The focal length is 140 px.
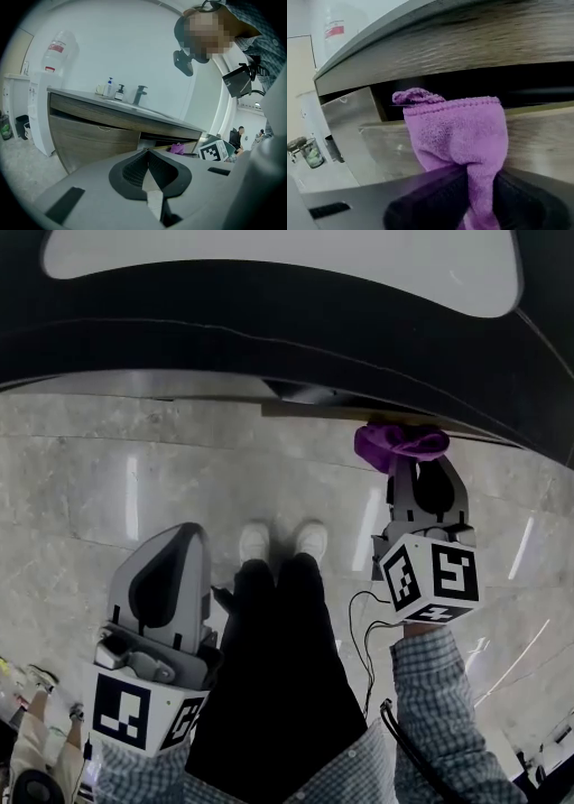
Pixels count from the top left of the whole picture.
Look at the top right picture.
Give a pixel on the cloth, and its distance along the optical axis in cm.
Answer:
[458, 157], 9.9 cm

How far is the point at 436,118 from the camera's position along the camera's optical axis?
105mm

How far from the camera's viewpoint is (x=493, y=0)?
74 millimetres

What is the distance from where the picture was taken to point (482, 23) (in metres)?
0.087

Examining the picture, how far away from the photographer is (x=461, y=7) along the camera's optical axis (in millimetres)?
90

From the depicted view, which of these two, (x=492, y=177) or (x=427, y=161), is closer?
(x=492, y=177)

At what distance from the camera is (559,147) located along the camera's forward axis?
0.074 meters

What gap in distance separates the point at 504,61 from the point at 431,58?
0.224 feet

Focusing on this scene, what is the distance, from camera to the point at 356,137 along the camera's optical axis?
34.0cm

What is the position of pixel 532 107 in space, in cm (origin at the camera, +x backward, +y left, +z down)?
(-8.2, -7.2, -0.4)

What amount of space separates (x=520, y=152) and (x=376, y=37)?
0.638 ft

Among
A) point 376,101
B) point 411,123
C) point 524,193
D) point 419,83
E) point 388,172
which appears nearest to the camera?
point 524,193

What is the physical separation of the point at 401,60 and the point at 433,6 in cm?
7.1

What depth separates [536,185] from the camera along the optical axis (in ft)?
0.188

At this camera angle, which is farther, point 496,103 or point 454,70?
point 454,70

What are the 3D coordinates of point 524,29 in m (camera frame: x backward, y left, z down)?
(-0.071, -0.062, -0.060)

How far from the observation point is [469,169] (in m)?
0.095

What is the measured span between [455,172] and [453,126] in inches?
1.23
